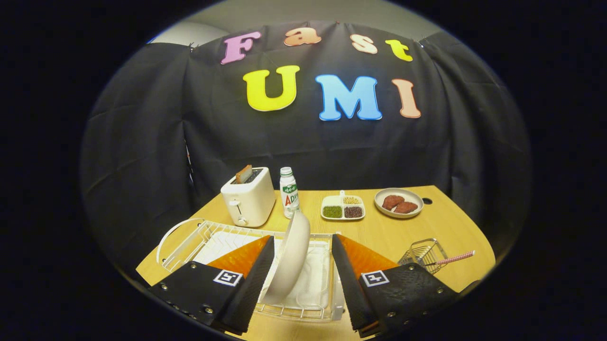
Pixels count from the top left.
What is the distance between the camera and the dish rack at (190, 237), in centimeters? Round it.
29 cm
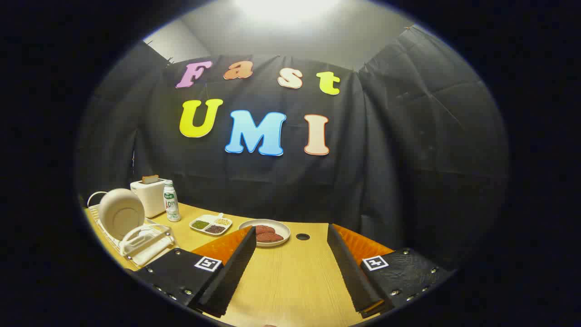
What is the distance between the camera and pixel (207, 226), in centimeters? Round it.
42 cm
